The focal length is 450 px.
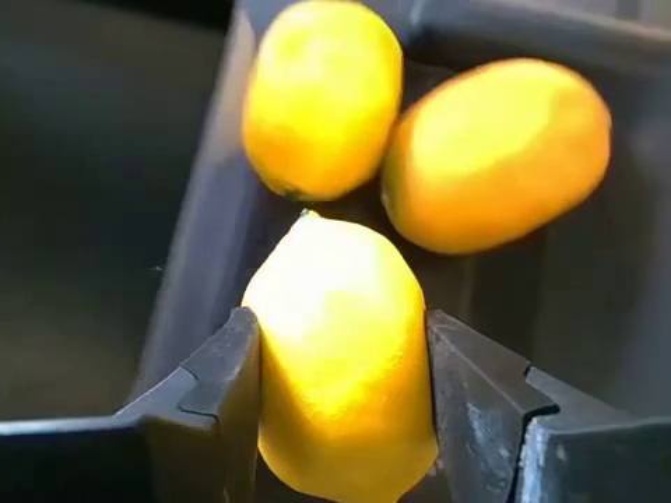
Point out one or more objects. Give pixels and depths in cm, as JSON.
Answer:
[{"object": "yellow lemon", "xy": [337, 351], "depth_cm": 9.1}]

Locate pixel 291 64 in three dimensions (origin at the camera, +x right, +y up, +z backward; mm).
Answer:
(-13, 56, -135)

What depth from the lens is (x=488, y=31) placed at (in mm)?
154

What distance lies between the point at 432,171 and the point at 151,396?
10.0cm

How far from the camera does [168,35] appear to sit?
0.626 ft

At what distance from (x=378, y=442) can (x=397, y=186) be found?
0.262ft

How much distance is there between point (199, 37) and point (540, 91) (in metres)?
0.139

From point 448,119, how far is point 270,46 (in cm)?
5.8

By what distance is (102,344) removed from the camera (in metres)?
0.166

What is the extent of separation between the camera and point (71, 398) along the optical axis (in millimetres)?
161

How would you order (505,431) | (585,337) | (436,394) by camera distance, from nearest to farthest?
1. (505,431)
2. (436,394)
3. (585,337)

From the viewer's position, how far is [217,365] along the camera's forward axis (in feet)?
0.241

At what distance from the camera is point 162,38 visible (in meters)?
0.190

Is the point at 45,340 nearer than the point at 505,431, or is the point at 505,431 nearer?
the point at 505,431

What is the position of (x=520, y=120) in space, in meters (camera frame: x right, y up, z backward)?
(0.054, 0.038, -0.135)

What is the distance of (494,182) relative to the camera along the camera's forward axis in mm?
136

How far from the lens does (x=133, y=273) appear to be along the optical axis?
172 millimetres

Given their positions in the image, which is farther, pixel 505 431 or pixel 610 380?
pixel 610 380
